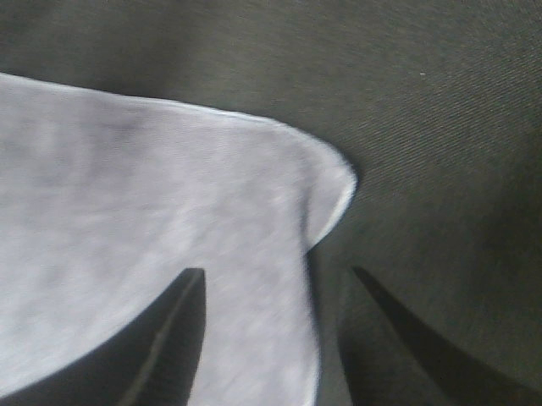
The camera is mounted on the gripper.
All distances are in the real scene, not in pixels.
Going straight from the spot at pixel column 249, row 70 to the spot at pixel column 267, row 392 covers 20cm.
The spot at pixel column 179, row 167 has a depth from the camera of 28cm.
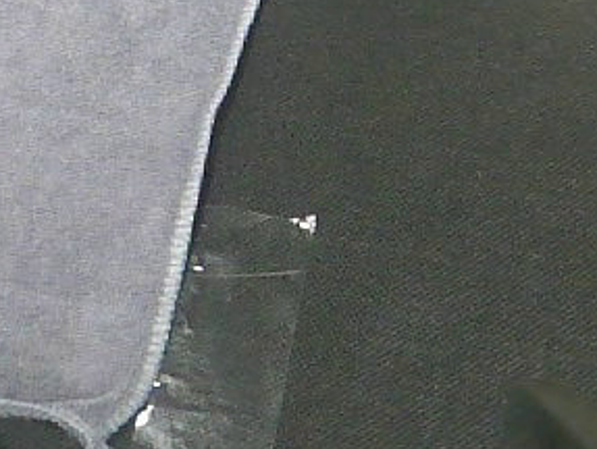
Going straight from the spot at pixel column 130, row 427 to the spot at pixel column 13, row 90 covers 13cm.
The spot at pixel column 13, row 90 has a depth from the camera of 38cm.
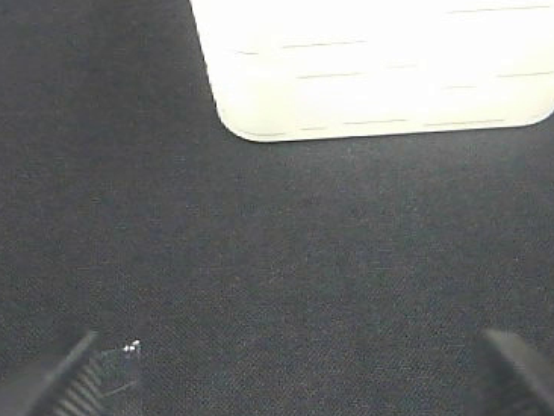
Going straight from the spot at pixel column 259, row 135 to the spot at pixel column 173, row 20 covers 13cm.
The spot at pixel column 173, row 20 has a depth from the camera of 53cm.
